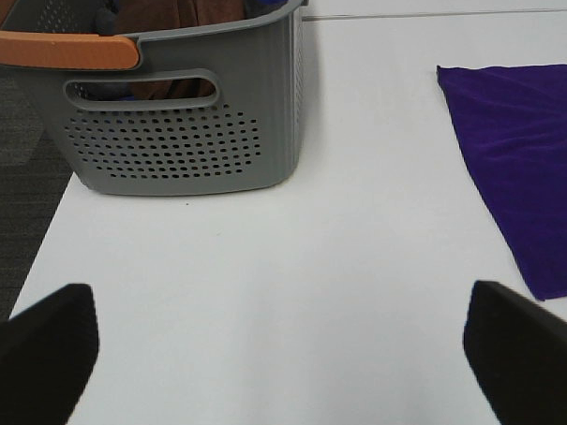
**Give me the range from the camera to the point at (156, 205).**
around 47.3 centimeters

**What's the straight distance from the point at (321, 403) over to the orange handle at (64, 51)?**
around 31.6 centimeters

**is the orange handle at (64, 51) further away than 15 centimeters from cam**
yep

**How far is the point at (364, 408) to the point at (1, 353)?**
around 30.3 centimeters

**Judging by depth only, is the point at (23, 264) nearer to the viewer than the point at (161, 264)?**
nope

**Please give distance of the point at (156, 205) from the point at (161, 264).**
around 7.3 centimeters

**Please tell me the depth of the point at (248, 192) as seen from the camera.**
around 47.6 centimeters

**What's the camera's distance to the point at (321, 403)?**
around 34.6 centimeters

